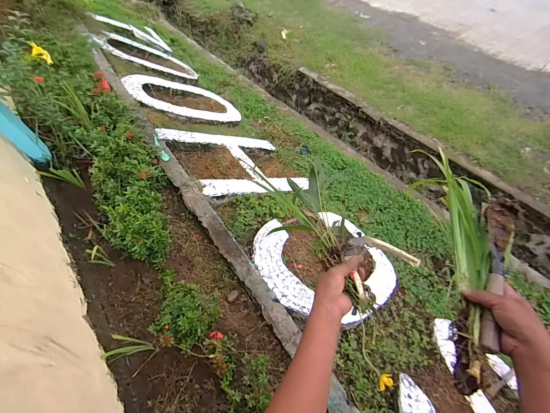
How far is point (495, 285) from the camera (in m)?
0.43
